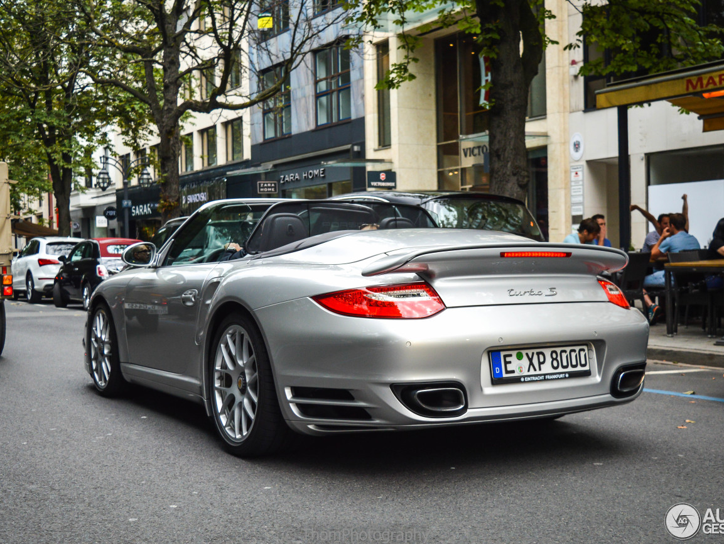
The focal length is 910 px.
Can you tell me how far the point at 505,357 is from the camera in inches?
168

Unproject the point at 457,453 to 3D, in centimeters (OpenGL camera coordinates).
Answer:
(51, -98, -490)

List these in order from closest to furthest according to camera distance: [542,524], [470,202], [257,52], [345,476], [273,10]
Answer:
[542,524] < [345,476] < [470,202] < [273,10] < [257,52]

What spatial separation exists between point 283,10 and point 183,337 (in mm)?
22469

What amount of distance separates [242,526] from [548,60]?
19.6 meters

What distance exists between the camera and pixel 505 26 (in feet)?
39.5

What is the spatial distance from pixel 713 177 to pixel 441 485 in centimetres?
1568

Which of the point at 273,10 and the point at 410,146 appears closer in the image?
the point at 273,10

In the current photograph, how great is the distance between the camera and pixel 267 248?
17.6 feet

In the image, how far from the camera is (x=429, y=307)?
4.16m

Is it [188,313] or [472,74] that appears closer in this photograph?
[188,313]

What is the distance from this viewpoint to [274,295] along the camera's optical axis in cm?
457

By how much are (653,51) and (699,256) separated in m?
5.34

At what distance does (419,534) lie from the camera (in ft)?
11.6

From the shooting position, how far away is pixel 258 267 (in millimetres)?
4910

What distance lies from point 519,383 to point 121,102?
2824cm

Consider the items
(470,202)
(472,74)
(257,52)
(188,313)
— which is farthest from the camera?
(257,52)

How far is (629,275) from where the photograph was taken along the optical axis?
39.6 ft

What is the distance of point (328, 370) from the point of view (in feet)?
14.0

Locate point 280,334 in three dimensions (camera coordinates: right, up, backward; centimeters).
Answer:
(-40, -31, -445)

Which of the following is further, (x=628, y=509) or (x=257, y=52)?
(x=257, y=52)

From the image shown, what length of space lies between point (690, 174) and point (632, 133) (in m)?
1.79

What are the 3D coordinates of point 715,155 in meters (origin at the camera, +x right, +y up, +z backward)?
(7.06, 2.33, -18.19)
